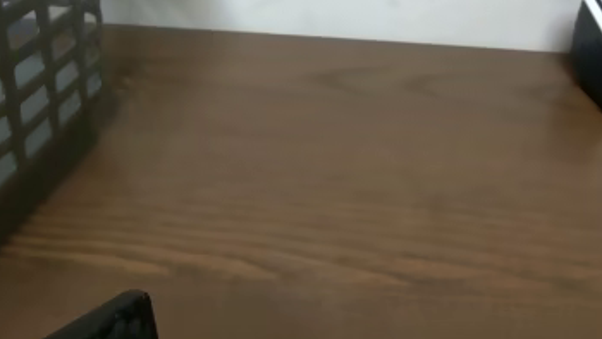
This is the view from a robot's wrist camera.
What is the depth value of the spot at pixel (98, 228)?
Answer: About 14.4 inches
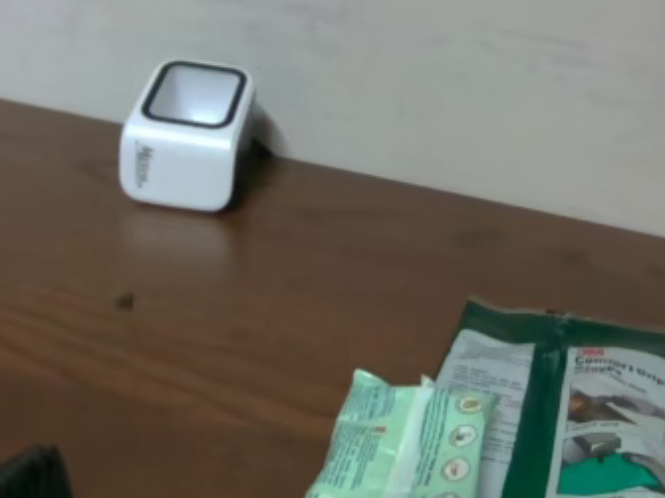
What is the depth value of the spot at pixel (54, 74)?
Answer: About 26.1 inches
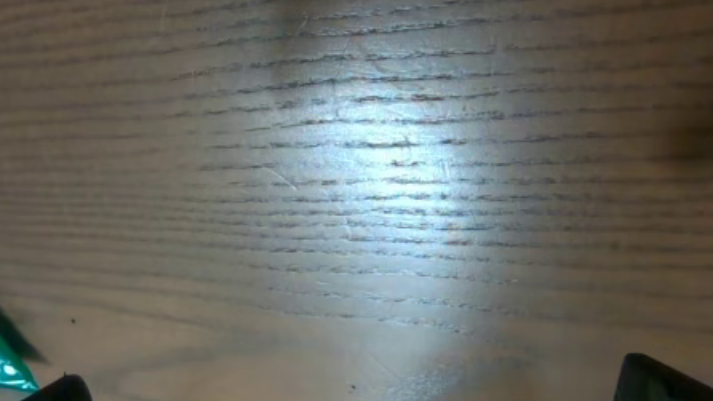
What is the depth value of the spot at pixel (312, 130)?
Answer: About 4.9 inches
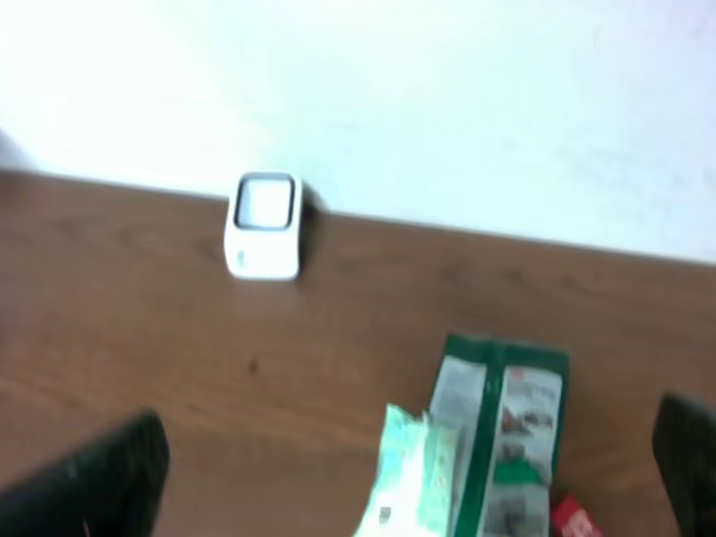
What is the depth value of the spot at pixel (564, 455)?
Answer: About 18.7 inches
